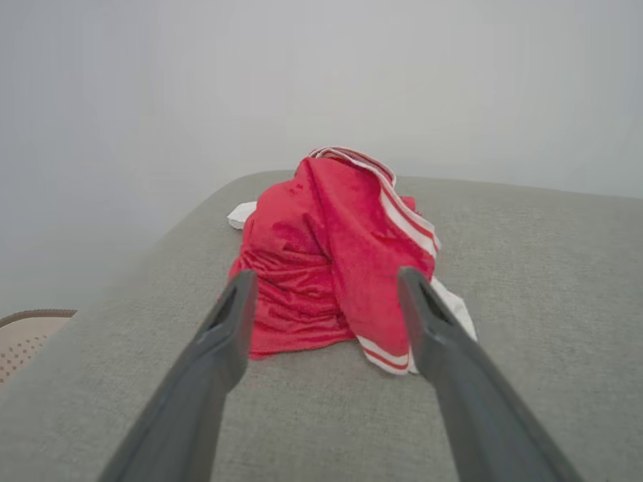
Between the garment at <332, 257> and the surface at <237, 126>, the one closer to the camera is the garment at <332, 257>.
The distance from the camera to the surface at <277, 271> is 252 mm.
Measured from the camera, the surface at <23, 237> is 650 mm away.
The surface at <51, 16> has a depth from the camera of 563 mm.
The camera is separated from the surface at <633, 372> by 213 mm.
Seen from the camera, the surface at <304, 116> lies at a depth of 611 mm.
